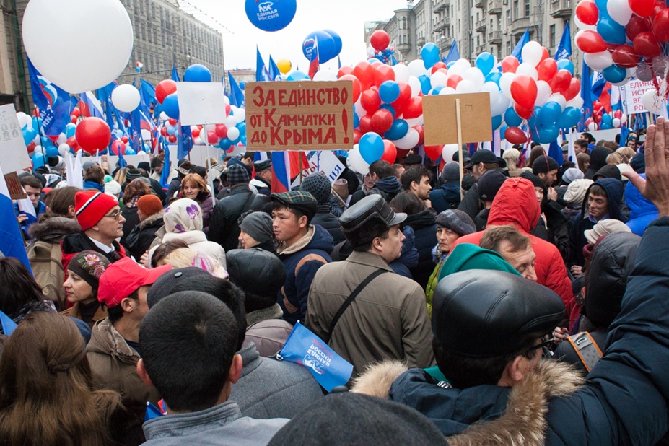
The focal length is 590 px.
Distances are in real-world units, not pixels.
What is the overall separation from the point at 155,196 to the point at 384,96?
4.50 meters

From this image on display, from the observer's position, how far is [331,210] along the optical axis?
629 centimetres

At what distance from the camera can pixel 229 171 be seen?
6468mm

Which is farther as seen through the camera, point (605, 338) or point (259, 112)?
point (259, 112)

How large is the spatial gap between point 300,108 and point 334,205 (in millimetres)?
1395

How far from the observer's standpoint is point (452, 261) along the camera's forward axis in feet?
7.46

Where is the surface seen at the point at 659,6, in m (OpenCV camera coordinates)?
(3.88, -2.59, 7.16)

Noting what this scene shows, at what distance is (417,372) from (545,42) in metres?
51.9

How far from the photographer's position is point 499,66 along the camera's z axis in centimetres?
1260

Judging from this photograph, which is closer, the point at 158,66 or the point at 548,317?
the point at 548,317

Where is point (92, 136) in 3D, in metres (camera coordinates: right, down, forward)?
(-3.74, -1.34, 9.03)

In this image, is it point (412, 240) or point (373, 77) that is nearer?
point (412, 240)

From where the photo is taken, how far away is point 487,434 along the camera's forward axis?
49.7 inches

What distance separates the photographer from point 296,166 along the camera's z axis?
7.63 meters

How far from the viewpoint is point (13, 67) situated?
38.1m

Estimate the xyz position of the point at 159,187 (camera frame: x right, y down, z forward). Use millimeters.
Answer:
(-2543, -506, 8498)

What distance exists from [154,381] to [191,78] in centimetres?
1106

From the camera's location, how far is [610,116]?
2186cm

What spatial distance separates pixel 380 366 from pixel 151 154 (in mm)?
16356

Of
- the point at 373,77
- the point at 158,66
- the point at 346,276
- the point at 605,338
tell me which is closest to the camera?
the point at 605,338

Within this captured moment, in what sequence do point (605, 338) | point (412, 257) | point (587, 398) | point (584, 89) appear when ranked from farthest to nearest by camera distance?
point (584, 89)
point (412, 257)
point (605, 338)
point (587, 398)

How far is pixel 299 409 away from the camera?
7.09 ft

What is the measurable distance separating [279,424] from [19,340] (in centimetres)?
98
